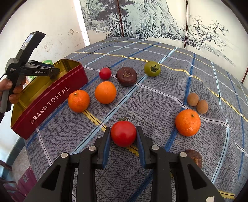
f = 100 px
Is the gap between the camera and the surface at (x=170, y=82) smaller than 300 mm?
yes

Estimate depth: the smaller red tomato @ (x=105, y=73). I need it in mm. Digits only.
202

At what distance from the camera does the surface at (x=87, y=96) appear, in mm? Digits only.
153

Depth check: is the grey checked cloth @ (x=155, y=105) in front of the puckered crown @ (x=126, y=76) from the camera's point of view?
yes

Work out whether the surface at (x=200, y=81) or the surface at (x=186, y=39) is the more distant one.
surface at (x=186, y=39)

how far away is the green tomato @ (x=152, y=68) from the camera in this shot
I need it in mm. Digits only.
185

